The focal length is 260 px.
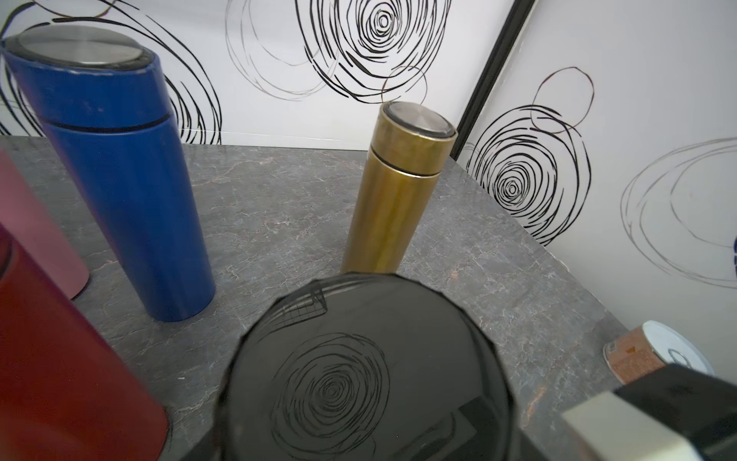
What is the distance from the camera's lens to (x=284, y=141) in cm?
59.2

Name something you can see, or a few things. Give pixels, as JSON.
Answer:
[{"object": "black thermos", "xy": [367, 379]}]

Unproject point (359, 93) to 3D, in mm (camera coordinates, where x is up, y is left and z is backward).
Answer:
(299, 14, -587)

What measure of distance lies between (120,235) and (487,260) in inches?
18.72

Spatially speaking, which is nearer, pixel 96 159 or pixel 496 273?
pixel 96 159

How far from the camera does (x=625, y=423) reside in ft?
0.273

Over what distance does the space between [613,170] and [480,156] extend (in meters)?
0.302

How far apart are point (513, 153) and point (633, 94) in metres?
0.222

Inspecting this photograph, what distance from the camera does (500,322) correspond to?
365mm

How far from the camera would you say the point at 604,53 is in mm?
464

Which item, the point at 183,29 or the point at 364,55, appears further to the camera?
the point at 364,55

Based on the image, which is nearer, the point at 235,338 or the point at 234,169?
the point at 235,338

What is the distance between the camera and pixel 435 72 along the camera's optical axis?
2.031ft

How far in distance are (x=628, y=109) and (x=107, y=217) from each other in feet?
2.321

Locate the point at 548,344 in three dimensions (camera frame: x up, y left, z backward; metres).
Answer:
(-0.144, -0.255, -0.359)

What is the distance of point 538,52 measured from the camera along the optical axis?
56.4cm

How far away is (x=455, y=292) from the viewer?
384 millimetres

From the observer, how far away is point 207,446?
0.063 meters
